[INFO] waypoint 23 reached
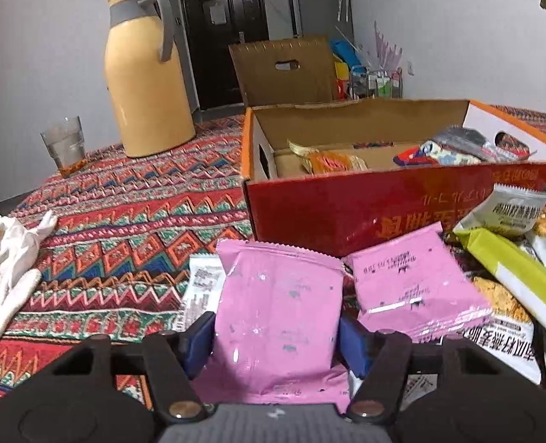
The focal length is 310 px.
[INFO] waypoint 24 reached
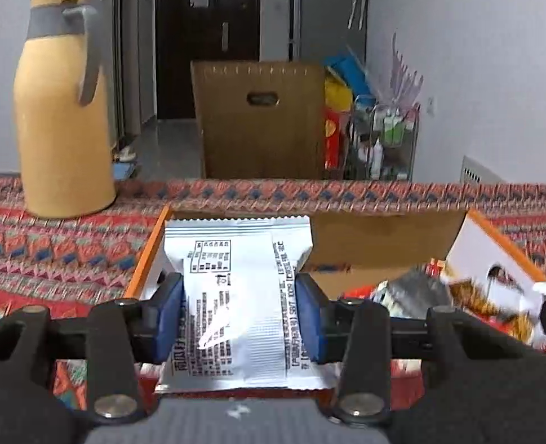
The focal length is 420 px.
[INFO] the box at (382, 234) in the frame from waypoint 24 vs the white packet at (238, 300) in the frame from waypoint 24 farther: the box
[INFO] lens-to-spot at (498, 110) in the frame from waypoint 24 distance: 128.2cm
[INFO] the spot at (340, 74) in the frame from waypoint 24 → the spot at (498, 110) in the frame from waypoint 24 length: 149.7cm
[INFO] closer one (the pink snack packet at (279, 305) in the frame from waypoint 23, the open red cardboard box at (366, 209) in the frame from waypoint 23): the pink snack packet
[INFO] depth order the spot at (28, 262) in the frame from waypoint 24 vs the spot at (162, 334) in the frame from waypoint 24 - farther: the spot at (28, 262) in the frame from waypoint 24
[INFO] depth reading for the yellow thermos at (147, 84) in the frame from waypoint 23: 45.0cm
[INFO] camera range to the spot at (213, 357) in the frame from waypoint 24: 13.0cm
